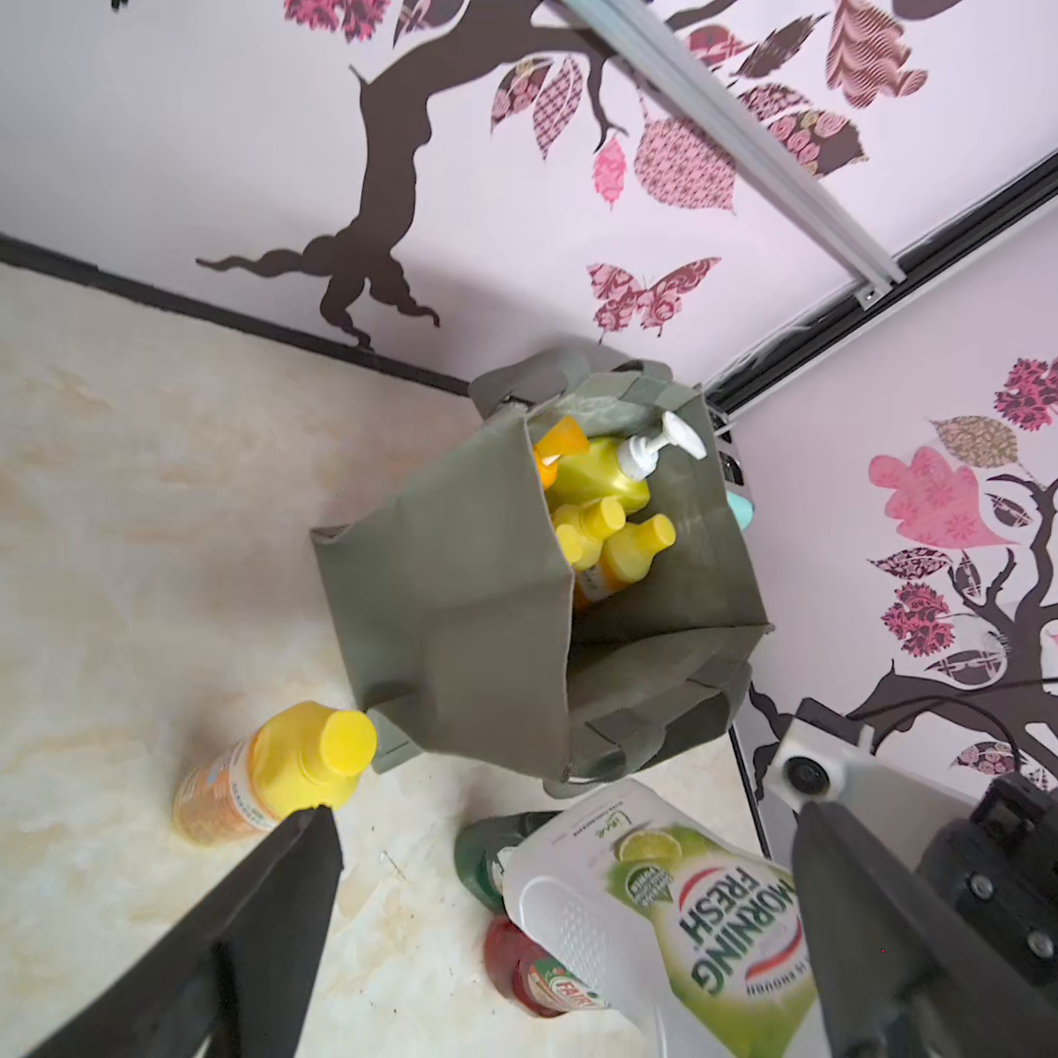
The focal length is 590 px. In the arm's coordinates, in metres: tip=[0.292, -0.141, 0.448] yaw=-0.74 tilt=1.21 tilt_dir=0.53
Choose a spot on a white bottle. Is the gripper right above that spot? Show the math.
White bottle: pixel (670, 916)
Where the gripper would land: (122, 940)
Error right in the picture ≈ 0.132 m
Error up in the picture ≈ 0.001 m
Picture right, in the arm's axes = (cos(yaw), sin(yaw)) = (cos(-0.74), sin(-0.74)) = (0.738, -0.674)
Picture up, in the arm's axes = (-sin(yaw), cos(yaw)) = (0.674, 0.738)
Move = error right * picture right + error up * picture up = 0.132 * (0.738, -0.674) + 0.001 * (0.674, 0.738) = (0.098, -0.088) m
Goal = tip + move = (0.292, -0.141) + (0.098, -0.088) = (0.390, -0.229) m
Length of the move = sqrt(0.098^2 + (-0.088)^2) = 0.132 m
Lined up (within 0.02 m)? 0.132 >= 0.02, so no
